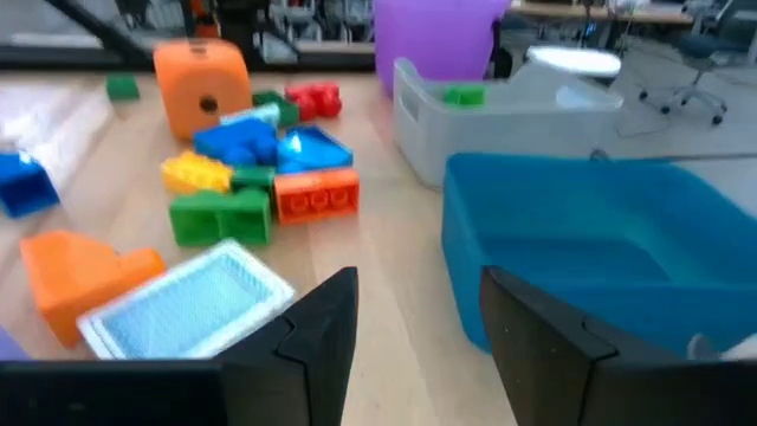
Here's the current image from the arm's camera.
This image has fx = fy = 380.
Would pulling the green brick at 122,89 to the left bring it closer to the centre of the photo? no
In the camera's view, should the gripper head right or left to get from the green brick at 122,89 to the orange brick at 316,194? right
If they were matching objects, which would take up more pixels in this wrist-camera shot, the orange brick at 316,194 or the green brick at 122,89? the orange brick
